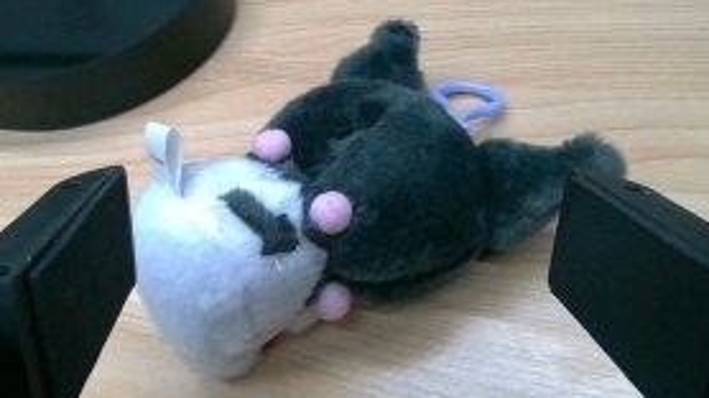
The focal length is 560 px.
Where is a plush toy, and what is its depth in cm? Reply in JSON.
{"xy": [365, 200], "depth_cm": 13.9}
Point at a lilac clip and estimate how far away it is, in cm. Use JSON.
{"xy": [447, 88], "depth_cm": 21.9}
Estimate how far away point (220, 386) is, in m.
0.157
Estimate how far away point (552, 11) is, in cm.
24.2
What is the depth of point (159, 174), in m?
0.136
